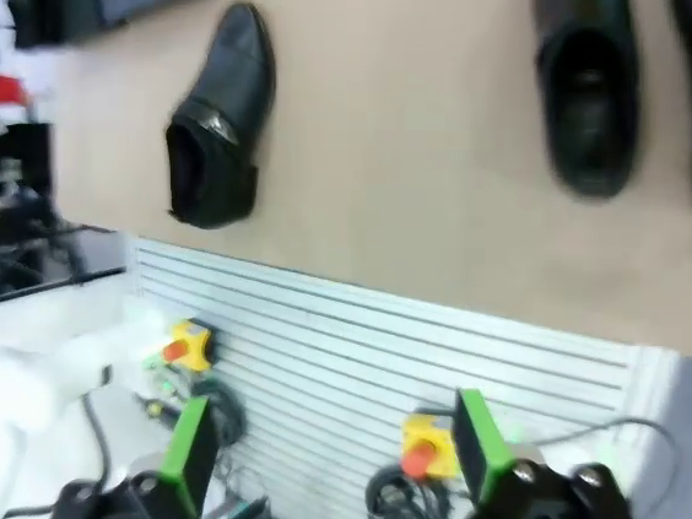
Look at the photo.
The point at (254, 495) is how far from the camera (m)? 0.888m from the camera.
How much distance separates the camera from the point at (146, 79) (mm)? Looks like 602mm.
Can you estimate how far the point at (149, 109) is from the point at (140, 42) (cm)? Somewhere around 12.0cm.
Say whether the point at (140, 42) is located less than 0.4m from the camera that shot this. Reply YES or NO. NO.
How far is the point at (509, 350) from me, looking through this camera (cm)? 54.1cm, roughly.
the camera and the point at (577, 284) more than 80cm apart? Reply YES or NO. NO.
